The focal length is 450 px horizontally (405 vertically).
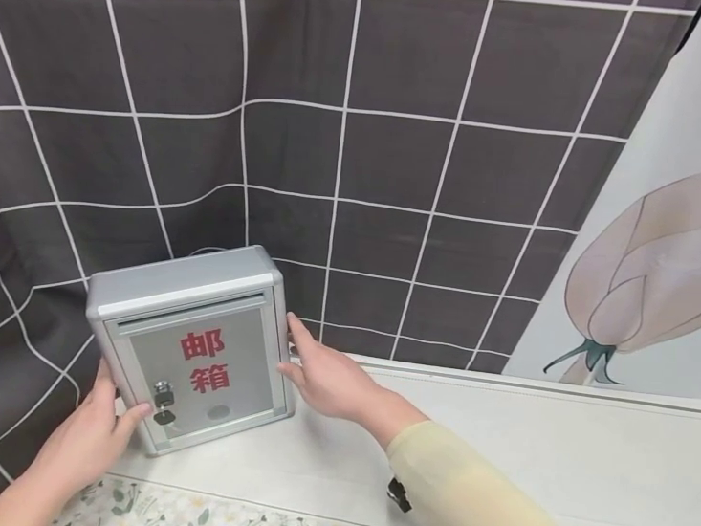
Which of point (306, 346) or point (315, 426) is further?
point (315, 426)

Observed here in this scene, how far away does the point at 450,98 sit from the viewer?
502 millimetres

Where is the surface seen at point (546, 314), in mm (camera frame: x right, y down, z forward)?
(279, 82, 663)

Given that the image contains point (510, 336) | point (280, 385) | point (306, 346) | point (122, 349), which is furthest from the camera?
point (510, 336)

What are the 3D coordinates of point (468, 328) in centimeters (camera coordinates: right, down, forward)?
(17.9, 11.2, 69.9)

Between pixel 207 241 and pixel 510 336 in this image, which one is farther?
pixel 510 336

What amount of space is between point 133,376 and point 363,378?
0.869 feet

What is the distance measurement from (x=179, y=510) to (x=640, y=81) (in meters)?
0.728

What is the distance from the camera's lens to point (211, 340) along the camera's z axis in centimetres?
52.0

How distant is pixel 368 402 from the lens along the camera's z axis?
1.556ft

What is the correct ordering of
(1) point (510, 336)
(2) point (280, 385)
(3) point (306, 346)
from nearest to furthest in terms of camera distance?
(3) point (306, 346) < (2) point (280, 385) < (1) point (510, 336)

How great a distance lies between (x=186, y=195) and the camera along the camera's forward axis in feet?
1.850

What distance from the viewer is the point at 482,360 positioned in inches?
29.20

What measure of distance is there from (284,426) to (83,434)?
28.0 centimetres

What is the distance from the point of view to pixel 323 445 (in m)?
0.618

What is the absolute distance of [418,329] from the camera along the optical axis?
28.16 inches

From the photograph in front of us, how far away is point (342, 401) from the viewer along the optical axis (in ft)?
1.583

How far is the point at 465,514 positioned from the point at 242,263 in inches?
14.19

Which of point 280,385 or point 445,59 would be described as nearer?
point 445,59

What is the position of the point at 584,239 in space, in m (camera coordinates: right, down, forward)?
(0.292, -0.032, 0.590)

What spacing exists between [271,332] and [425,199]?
0.269m

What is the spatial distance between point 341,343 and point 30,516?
48.1 cm

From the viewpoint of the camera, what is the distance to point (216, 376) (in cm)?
55.6
